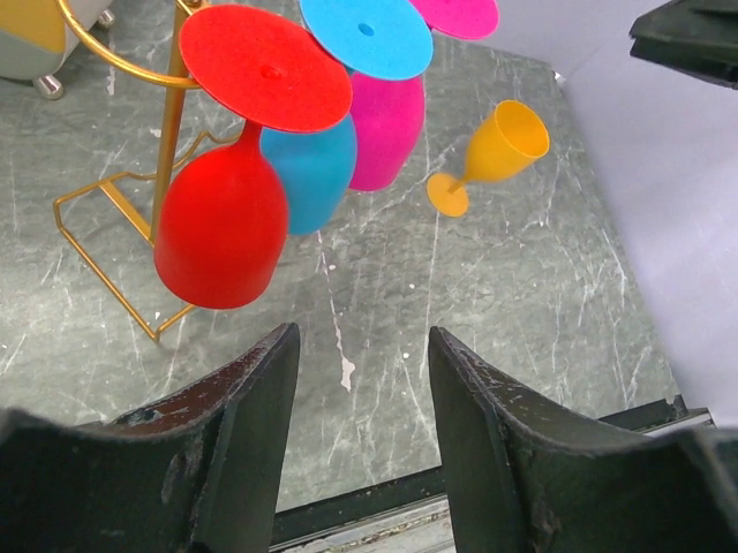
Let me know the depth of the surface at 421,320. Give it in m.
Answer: From where the picture was taken, the surface at 421,320 is about 0.586m away.
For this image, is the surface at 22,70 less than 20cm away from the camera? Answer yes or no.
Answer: No
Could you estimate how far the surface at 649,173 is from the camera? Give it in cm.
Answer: From the lens, the surface at 649,173 is about 82.8cm away.
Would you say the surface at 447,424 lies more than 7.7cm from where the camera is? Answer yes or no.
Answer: Yes
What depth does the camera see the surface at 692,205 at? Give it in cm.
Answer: The z-distance from the camera to the surface at 692,205 is 76.4cm.
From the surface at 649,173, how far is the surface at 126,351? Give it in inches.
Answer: The straight-line distance between the surface at 649,173 and the surface at 126,351 is 35.2in.
